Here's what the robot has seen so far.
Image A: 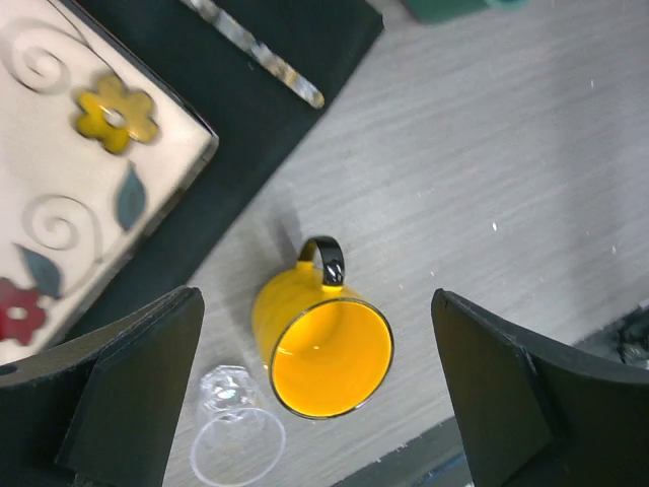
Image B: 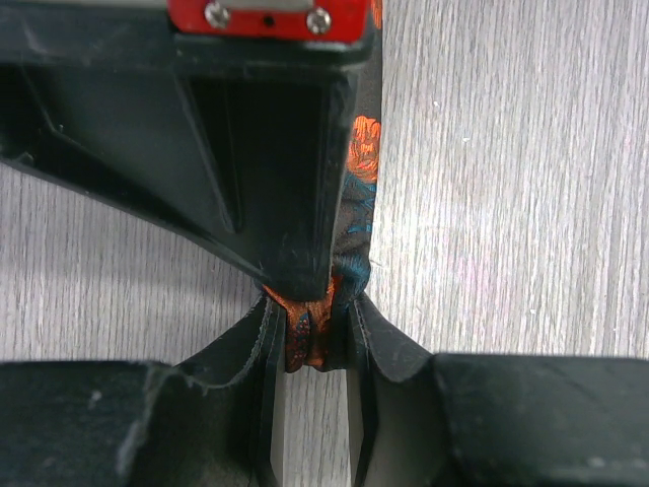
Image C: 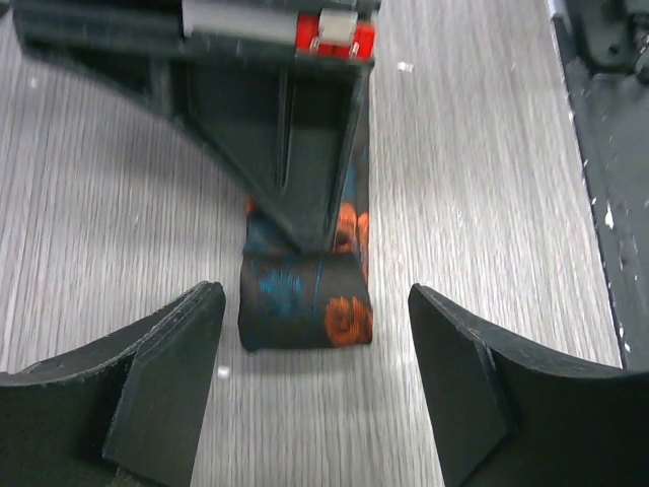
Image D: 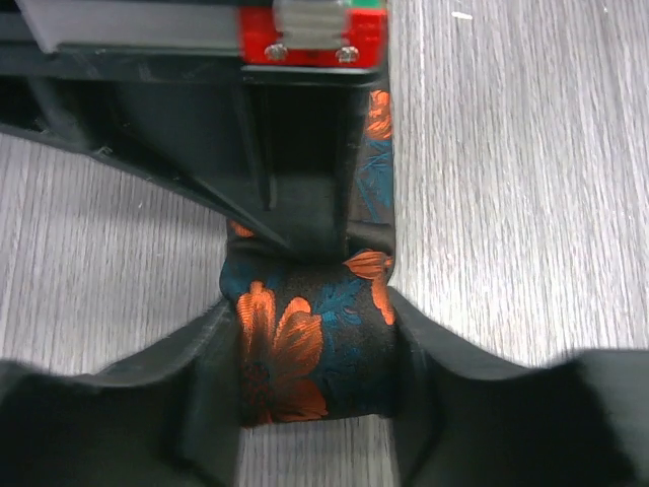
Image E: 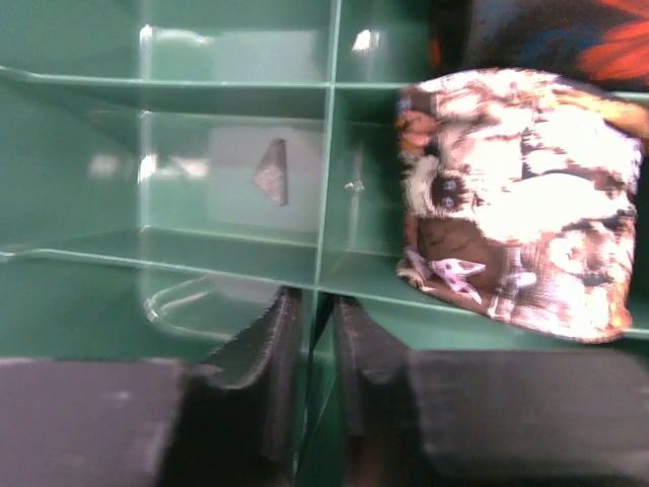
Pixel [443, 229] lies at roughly 0.116 m from the camera.
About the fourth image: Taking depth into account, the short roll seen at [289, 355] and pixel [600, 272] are 0.129 m apart.
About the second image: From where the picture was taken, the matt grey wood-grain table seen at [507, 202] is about 0.160 m away.
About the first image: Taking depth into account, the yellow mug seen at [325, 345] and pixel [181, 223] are 0.157 m apart.
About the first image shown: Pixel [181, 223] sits 0.283 m from the camera.
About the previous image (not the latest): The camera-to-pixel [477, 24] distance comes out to 0.177 m.
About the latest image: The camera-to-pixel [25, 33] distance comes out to 0.144 m.
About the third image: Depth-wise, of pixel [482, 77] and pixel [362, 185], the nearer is pixel [362, 185].
